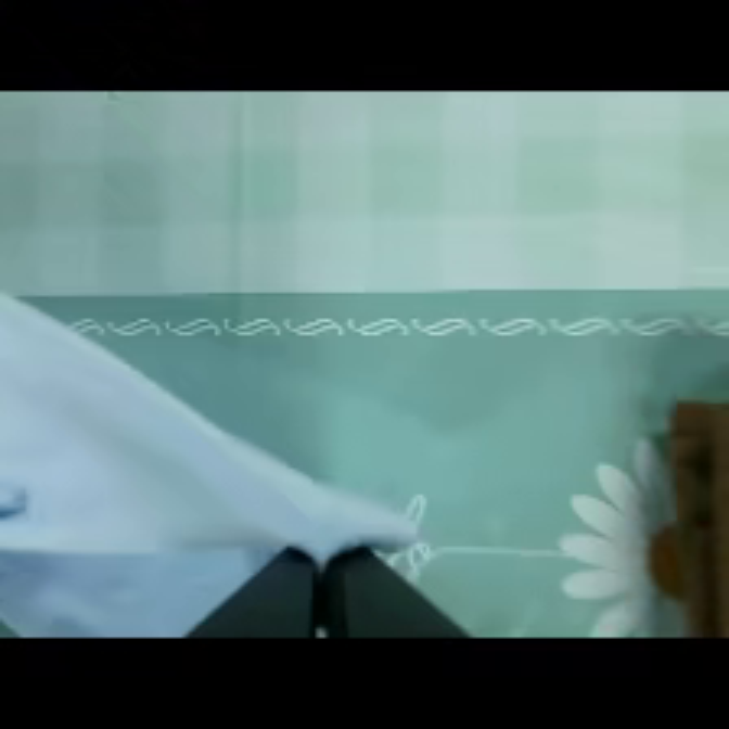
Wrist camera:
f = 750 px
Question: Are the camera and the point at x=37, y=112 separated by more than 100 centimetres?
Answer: no

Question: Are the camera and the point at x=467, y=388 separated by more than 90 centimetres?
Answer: no

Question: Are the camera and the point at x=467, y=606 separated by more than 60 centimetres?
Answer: no

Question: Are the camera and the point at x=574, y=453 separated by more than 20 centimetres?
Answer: yes

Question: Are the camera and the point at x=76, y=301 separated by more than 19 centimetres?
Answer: yes

